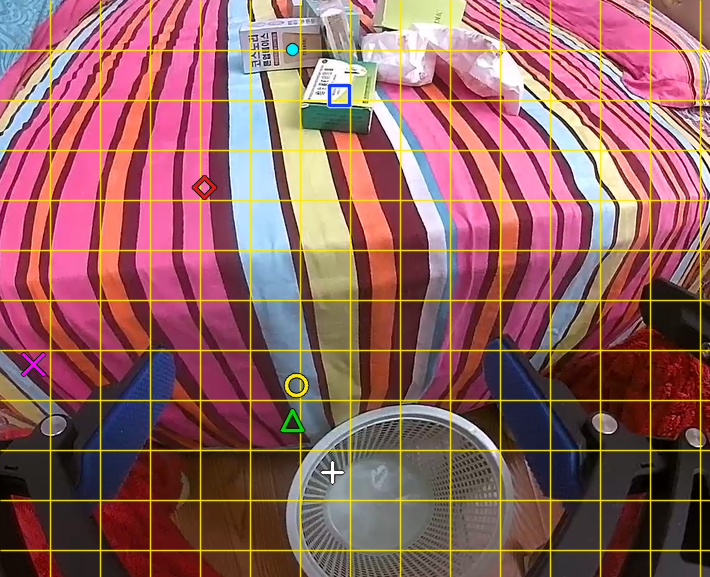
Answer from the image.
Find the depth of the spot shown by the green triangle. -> 36.8 cm
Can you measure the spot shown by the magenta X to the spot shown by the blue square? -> 33.1 cm
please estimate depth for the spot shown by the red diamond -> 23.3 cm
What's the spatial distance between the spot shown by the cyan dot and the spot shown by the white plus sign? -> 52.9 cm
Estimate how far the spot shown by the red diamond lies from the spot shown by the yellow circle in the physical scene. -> 17.4 cm
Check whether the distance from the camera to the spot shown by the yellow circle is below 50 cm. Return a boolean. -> true
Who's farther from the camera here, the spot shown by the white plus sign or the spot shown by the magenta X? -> the spot shown by the white plus sign
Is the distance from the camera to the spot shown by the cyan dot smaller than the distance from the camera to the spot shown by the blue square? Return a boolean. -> false
